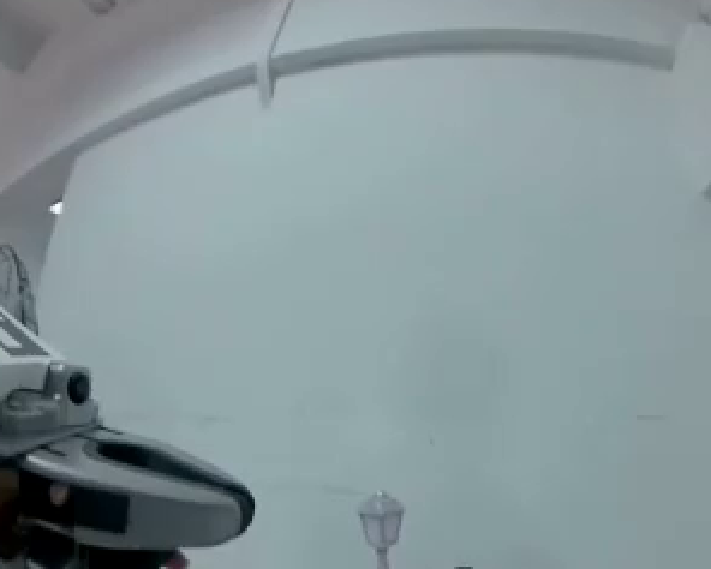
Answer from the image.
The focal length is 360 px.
Question: Note to self: check how much farther the surface at (x=659, y=186) is from the camera than the surface at (x=637, y=339).
Answer: approximately 11.3 cm

Question: Ranking the surface at (x=291, y=262) and the surface at (x=508, y=226) by distance from the camera, which comes out farther?
Answer: the surface at (x=291, y=262)

Question: Report the depth value at the surface at (x=606, y=92).
Answer: approximately 95.4 cm

Question: Relative to the camera, is the surface at (x=236, y=466) nearer than the surface at (x=229, y=128)?
Answer: yes

Question: Find the real distance, not the image one, between the surface at (x=508, y=226) and the surface at (x=659, y=186).
Answer: approximately 46.1 cm

